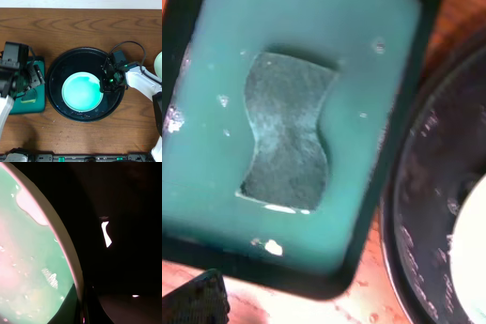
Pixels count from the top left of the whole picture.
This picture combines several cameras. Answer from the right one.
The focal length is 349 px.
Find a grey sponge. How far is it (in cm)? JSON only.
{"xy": [289, 130], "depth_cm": 27.9}
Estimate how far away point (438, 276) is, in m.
0.314
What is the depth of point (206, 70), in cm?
28.0
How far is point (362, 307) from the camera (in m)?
0.315
